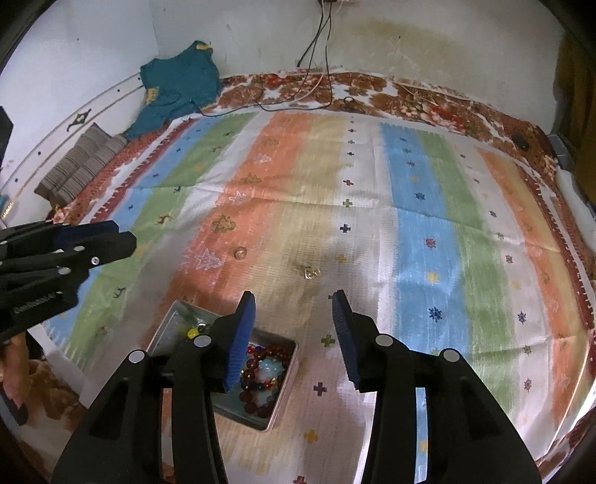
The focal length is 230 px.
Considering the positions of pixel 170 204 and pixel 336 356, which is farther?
pixel 170 204

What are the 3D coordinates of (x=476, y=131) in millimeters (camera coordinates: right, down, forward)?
(647, -403, 562)

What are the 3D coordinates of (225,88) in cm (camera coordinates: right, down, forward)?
(-30.9, -66.6, 79.0)

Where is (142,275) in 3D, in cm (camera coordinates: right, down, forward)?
(-24.2, 5.0, 29.8)

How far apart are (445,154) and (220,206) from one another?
1.843ft

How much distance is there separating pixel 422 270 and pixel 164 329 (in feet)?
1.10

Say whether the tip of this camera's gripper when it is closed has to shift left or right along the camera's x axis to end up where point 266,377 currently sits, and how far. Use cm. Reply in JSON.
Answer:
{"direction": "left", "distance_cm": 3.5}

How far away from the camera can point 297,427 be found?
17.7 centimetres

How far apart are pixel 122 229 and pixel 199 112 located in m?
0.57

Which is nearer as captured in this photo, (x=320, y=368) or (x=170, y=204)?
(x=320, y=368)

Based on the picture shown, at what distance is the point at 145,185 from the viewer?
454 millimetres

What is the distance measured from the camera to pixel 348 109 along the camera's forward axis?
0.64 meters

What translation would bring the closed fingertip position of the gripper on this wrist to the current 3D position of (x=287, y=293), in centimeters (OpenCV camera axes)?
(-1.4, 2.8, 15.7)

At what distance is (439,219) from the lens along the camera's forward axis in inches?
13.48

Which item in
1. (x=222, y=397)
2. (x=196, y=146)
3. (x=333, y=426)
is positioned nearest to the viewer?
(x=333, y=426)

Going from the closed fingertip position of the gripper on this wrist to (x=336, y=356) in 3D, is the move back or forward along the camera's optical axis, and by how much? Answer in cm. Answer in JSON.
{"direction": "forward", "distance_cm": 9.4}

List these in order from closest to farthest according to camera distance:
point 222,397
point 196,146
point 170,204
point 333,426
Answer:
point 333,426 → point 222,397 → point 170,204 → point 196,146

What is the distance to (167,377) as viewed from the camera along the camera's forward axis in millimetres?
60

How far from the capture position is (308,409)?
190 mm

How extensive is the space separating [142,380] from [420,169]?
0.54m

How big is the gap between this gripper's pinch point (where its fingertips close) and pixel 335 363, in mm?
134

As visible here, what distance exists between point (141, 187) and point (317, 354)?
52.1 cm

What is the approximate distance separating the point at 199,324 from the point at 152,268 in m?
0.13

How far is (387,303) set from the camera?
0.870 feet

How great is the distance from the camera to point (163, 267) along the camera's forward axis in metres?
0.31

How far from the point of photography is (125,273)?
30.1cm

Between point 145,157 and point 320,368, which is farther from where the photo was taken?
point 145,157
